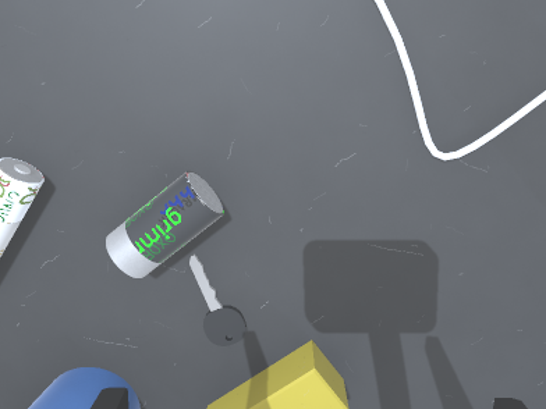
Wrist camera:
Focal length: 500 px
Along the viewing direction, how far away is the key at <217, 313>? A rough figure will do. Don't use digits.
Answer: twenty-six centimetres
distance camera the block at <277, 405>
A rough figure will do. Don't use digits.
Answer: twenty-five centimetres
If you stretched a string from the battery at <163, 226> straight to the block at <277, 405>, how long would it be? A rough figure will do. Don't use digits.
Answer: ten centimetres
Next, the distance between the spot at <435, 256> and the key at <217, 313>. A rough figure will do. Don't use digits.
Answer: eleven centimetres
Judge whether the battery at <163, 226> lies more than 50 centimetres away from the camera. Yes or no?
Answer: no
